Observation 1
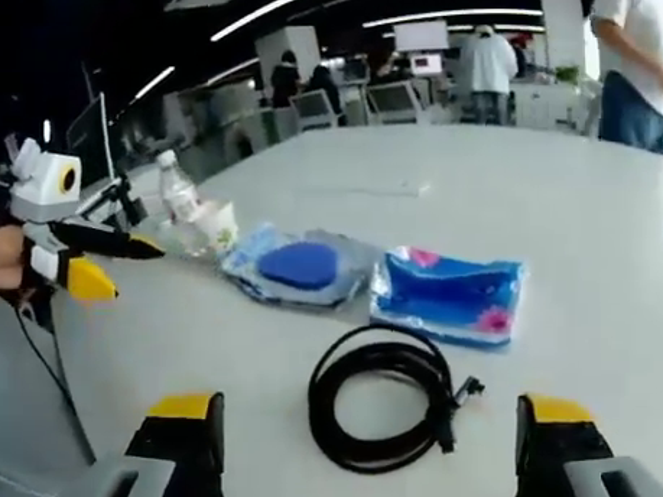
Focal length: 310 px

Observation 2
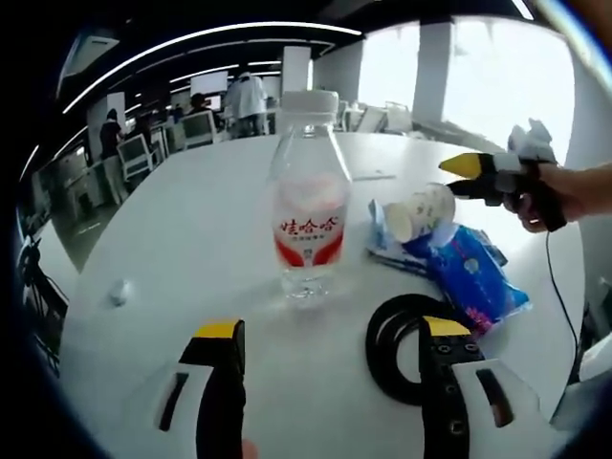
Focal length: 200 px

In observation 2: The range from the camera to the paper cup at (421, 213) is 21.6 centimetres.
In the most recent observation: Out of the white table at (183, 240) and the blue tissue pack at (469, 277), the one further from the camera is the white table.
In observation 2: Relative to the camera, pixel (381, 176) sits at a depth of 46.7 centimetres.
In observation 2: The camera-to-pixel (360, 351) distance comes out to 15.4 centimetres.
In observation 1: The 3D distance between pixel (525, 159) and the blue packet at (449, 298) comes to 49.3 centimetres.
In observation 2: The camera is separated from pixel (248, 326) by 16.6 centimetres.
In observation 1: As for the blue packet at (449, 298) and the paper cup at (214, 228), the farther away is the paper cup.
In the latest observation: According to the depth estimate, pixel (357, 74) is 345.3 centimetres from the camera.
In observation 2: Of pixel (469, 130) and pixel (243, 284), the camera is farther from pixel (469, 130).
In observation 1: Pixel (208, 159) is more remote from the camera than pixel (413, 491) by 436.7 centimetres.
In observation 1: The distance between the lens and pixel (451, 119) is 275.3 centimetres.
